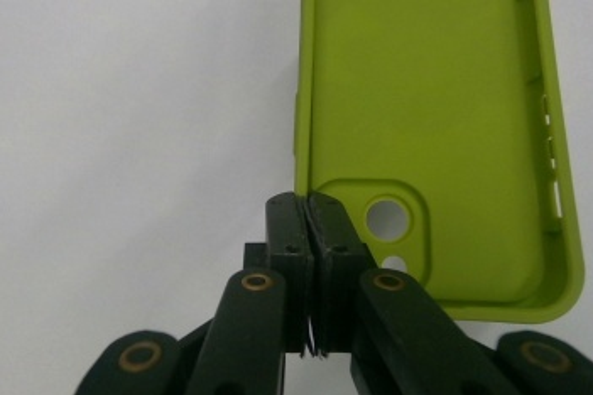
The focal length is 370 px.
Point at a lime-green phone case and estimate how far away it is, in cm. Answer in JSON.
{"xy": [431, 125], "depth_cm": 10.5}
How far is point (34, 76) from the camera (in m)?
0.20
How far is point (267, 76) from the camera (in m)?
0.19
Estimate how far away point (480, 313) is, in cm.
9.0
